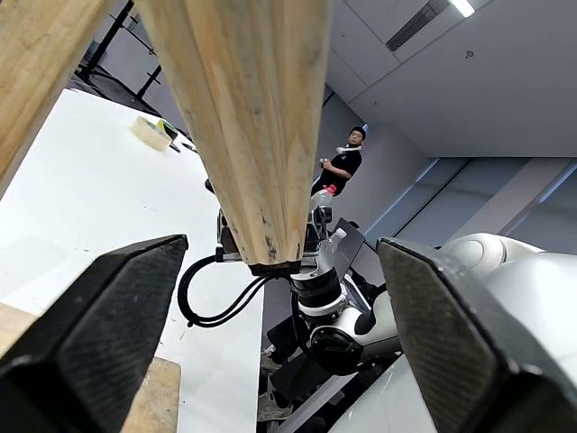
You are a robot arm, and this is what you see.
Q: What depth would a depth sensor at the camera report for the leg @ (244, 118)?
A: Approx. 8.2 cm.
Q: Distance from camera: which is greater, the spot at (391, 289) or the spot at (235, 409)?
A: The spot at (235, 409).
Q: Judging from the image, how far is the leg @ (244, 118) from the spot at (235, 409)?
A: Approx. 33.6 cm.
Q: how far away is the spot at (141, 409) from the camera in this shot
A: Approx. 23.5 cm.
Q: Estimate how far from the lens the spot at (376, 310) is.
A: Approx. 37.2 cm.
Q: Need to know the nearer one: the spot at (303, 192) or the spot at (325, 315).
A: The spot at (303, 192).
